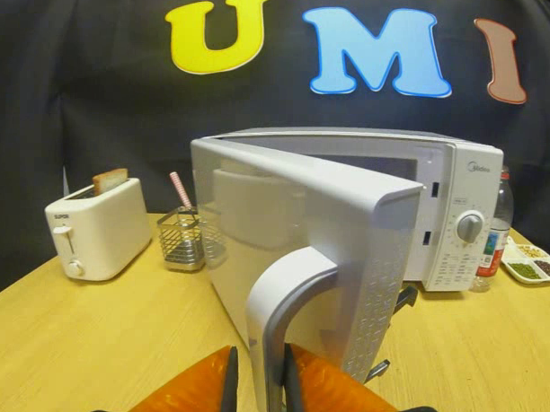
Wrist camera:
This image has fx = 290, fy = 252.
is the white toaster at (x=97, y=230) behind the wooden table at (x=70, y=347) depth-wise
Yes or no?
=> yes
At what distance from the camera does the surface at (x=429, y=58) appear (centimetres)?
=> 56.8
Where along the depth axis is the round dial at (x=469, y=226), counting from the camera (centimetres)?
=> 31.7
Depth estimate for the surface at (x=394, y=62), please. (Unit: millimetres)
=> 598
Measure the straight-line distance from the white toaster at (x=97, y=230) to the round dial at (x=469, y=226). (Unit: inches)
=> 22.1
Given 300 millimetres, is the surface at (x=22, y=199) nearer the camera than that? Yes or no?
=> no
